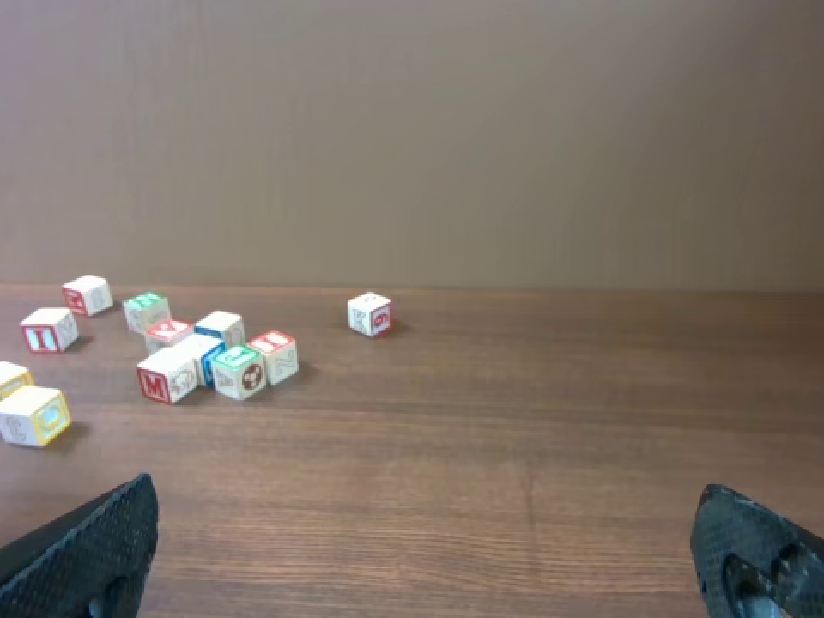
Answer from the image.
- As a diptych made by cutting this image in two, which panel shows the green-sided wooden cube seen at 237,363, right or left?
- Left
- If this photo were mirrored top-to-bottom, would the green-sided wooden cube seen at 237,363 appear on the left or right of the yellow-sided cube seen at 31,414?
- Right
